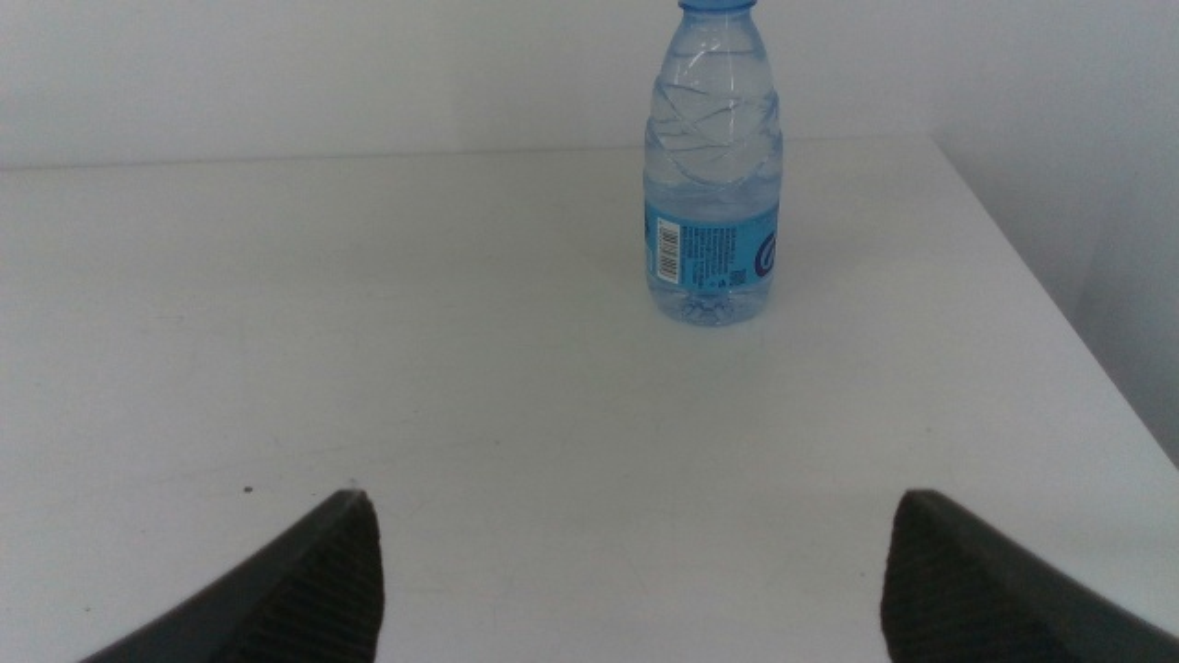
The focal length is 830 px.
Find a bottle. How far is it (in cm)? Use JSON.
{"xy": [713, 135], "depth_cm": 36.3}
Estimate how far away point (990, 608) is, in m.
0.090
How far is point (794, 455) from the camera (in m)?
0.349
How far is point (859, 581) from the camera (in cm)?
29.7
